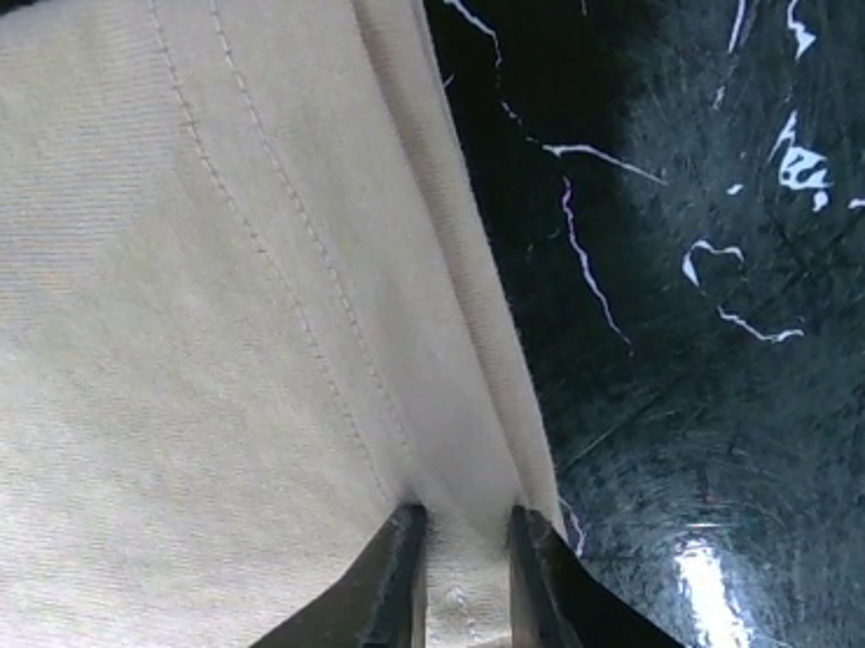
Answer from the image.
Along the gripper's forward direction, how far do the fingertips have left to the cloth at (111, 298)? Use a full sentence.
Measured along the approach axis, the fingertips are short of the cloth at (111, 298) by 13 mm.
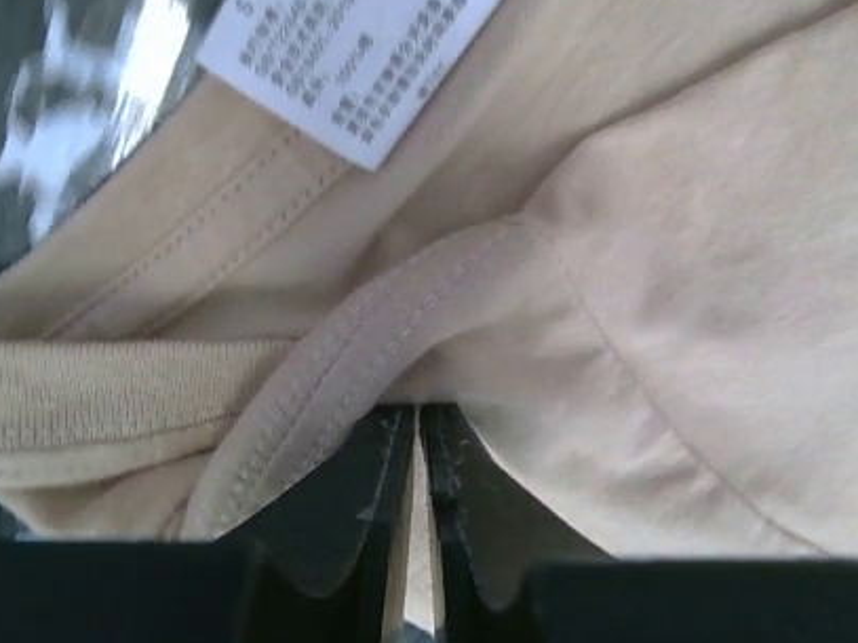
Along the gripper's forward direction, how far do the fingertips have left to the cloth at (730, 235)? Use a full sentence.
Measured along the approach axis, the fingertips are short of the cloth at (730, 235) by 12 mm.
